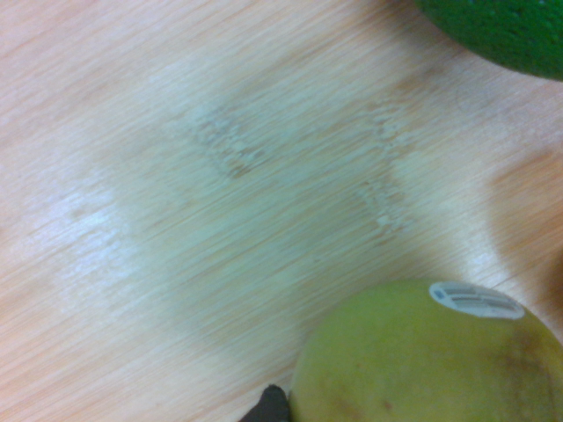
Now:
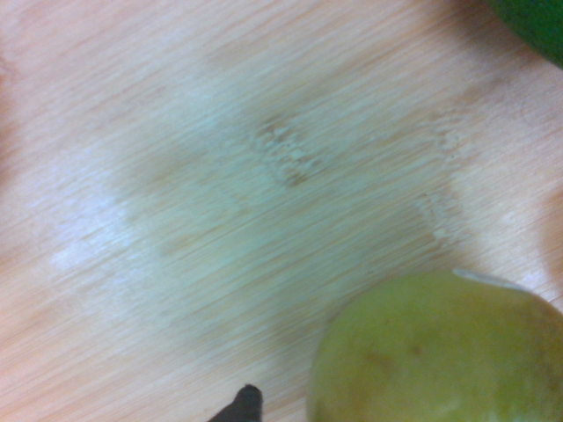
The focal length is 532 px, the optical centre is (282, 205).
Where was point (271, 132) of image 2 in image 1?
[213, 125]
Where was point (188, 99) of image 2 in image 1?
[130, 94]
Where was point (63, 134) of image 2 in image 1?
[8, 132]
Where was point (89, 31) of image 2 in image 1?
[30, 30]
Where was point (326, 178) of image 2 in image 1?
[270, 169]
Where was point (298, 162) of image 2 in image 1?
[241, 153]
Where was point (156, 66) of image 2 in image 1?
[96, 62]
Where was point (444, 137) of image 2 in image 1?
[382, 126]
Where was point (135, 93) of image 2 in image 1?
[76, 89]
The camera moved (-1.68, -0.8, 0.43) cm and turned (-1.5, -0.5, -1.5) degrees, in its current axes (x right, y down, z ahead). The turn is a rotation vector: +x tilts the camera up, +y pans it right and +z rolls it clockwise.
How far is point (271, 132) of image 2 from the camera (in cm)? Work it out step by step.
Same point in image 1: (213, 125)
Lens distortion: small
With the camera's turn undone = (213, 125) rotated by (1.5, 0.5, 1.5) degrees = (220, 109)
Disparity in x = 220 - 271 = -51 px
Pixels from centre = 220 - 282 = -62 px
Depth = (focal length * move right - pixels from centre * move ahead) / disparity = (532 * (-1.68) - (-62) * 0.43) / (-51) = (-893.76 - (-26.66)) / (-51) = -867.1 / (-51) = 17.0 cm
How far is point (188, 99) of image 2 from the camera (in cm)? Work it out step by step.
Same point in image 1: (130, 94)
Lens distortion: small
With the camera's turn undone = (130, 94) rotated by (1.5, 0.5, 1.5) degrees = (137, 76)
Disparity in x = 137 - 188 = -51 px
Pixels from centre = 137 - 282 = -145 px
Depth = (focal length * move right - pixels from centre * move ahead) / disparity = (532 * (-1.68) - (-145) * 0.43) / (-51) = (-893.76 - (-62.35)) / (-51) = -831.41 / (-51) = 16.3 cm
